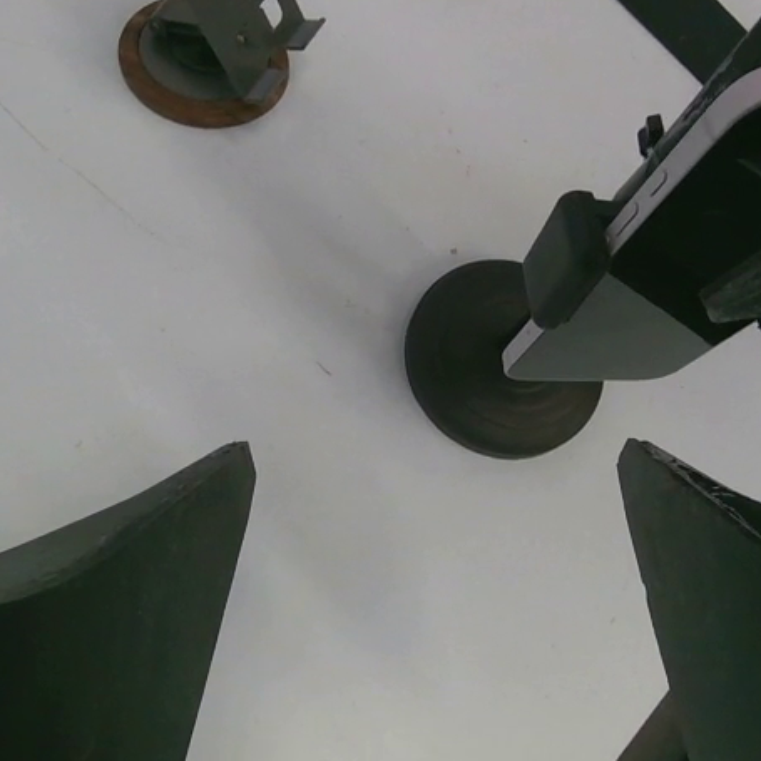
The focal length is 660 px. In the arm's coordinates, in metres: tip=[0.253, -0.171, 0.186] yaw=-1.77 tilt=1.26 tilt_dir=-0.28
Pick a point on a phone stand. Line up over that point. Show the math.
Phone stand: at (470, 383)
Where the gripper would land: (351, 533)
Error right in the image: about 0.058 m
Error up in the image: about 0.076 m
Image right, in the arm's axes = (cos(yaw), sin(yaw)) = (cos(-1.77), sin(-1.77)) = (-0.198, -0.980)
Image up, in the arm's axes = (-sin(yaw), cos(yaw)) = (0.980, -0.198)
Move = error right * image right + error up * image up = 0.058 * (-0.198, -0.980) + 0.076 * (0.980, -0.198) = (0.063, -0.072) m
Goal = tip + move = (0.253, -0.171) + (0.063, -0.072) = (0.316, -0.243) m
Distance to move = sqrt(0.063^2 + (-0.072)^2) = 0.096 m
Lined up before the move (within 0.02 m)? 0.096 >= 0.02, so no
